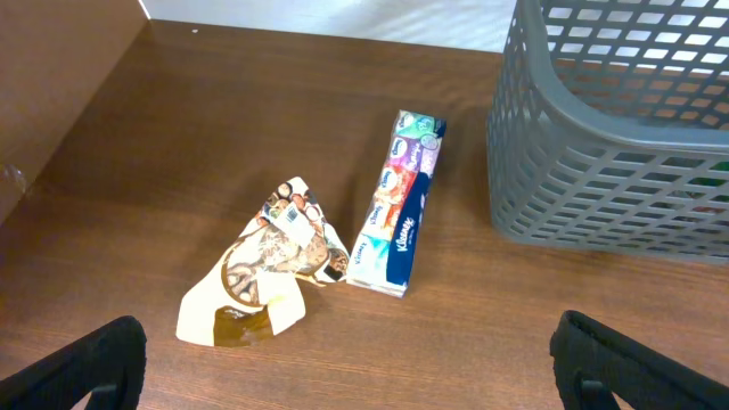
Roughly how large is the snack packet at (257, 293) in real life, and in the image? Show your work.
True size ~ 19.1 cm
Edge pixels: (213, 345), (323, 217)
Apparent size = sqrt((323 - 213)**2 + (345 - 217)**2) = 169 px
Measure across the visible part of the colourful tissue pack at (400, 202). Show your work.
True size ~ 6.4 cm
Edge pixels: (374, 196), (422, 208)
Apparent size = sqrt((422 - 374)**2 + (208 - 196)**2) = 49 px
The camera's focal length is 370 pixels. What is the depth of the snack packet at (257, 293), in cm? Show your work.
Distance = focal length * true size / apparent size = 370 * 19.1 / 169 = 41.8 cm
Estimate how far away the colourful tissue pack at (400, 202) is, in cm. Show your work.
Distance = focal length * true size / apparent size = 370 * 6.4 / 49 = 48.3 cm
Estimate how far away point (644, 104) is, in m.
0.556
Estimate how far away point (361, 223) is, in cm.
52.2
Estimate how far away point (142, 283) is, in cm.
48.1
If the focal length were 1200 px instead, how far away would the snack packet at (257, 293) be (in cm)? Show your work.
Distance = focal length * true size / apparent size = 1200 * 19.1 / 169 = 135.6 cm
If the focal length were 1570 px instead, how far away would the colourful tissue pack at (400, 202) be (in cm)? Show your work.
Distance = focal length * true size / apparent size = 1570 * 6.4 / 49 = 205.1 cm
